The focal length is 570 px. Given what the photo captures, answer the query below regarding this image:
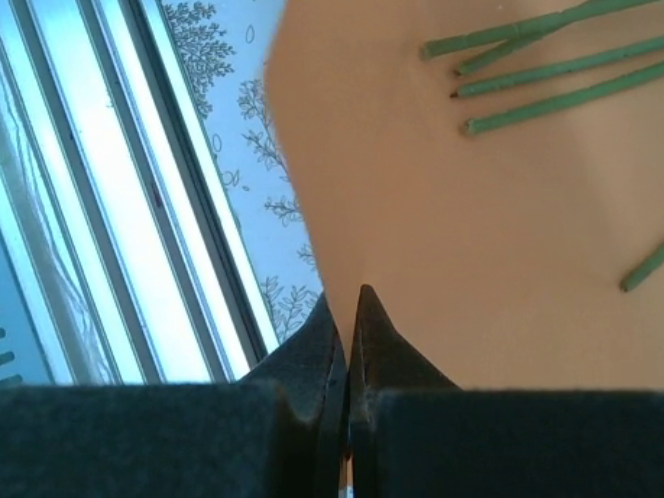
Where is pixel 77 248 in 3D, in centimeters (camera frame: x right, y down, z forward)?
(-11.7, -0.1, 26.6)

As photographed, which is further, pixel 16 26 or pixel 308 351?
pixel 16 26

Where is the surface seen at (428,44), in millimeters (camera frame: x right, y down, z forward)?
(39, -83, 225)

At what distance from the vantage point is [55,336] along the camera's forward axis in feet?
0.88

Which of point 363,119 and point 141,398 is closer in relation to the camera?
point 141,398

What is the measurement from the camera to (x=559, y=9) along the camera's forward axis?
8.87 inches

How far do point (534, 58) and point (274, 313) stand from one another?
0.16m

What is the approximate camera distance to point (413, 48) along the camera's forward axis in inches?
8.78

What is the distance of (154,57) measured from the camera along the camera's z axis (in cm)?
25.8

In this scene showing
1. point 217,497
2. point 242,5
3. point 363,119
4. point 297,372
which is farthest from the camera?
point 242,5

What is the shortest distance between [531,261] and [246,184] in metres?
0.13

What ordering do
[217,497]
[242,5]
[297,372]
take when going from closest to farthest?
[217,497] < [297,372] < [242,5]

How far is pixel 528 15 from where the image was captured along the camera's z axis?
0.23 m

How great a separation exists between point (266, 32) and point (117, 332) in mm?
152

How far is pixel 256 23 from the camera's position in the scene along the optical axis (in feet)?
0.83

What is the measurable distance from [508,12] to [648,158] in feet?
0.28

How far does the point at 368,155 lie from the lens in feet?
0.72

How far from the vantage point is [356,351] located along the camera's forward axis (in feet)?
0.32

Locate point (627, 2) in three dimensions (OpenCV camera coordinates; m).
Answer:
(0.123, -0.103, 0.225)

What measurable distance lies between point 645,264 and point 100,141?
0.24 meters

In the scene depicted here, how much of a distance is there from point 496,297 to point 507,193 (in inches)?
1.68

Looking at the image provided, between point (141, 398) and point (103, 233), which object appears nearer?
point (141, 398)

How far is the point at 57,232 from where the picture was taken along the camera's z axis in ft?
0.87
